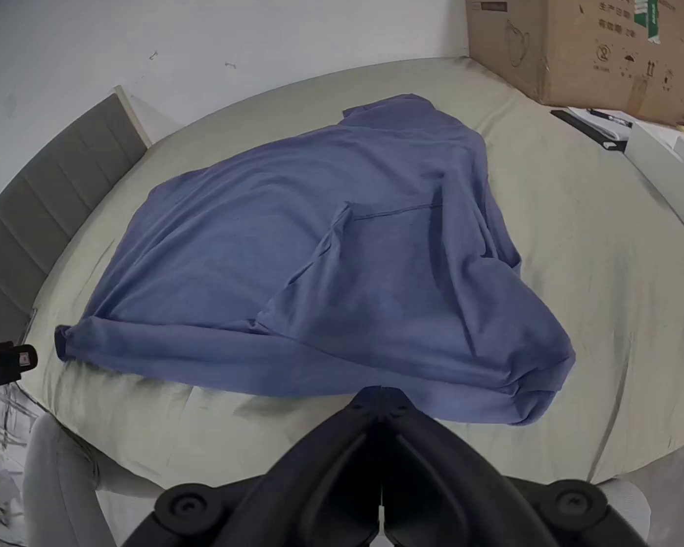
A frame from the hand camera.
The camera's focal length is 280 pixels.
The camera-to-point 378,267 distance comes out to 23 centimeters.
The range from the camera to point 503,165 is 29 centimeters.
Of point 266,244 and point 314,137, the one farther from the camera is point 314,137.
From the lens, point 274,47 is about 82 centimeters away.
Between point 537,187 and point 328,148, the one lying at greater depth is point 328,148.
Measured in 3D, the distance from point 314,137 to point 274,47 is 78 centimeters.
